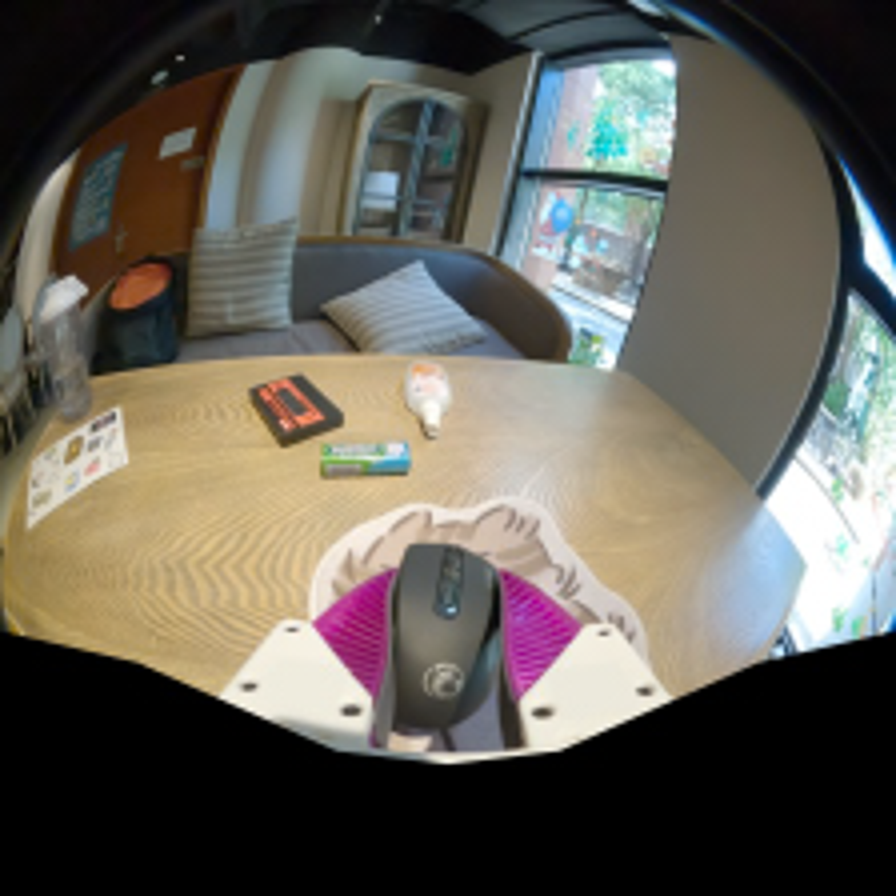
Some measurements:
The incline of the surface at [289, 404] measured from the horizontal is 1 degree.
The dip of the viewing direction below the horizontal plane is 37 degrees.
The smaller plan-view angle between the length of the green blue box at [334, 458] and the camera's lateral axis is 14 degrees.
